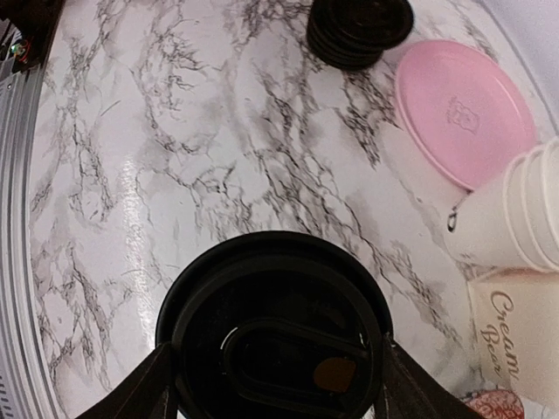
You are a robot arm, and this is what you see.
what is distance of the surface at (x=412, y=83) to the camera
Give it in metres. 0.294 m, roughly.
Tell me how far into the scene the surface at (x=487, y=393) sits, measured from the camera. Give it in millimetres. Maybe 178 mm.
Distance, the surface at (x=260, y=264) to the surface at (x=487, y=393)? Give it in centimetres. I'd say 24.9 cm.
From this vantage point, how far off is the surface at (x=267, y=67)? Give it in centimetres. About 30.5 cm.
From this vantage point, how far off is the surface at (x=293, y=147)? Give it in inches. Estimated at 11.2 in.
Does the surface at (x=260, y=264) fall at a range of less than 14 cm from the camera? yes
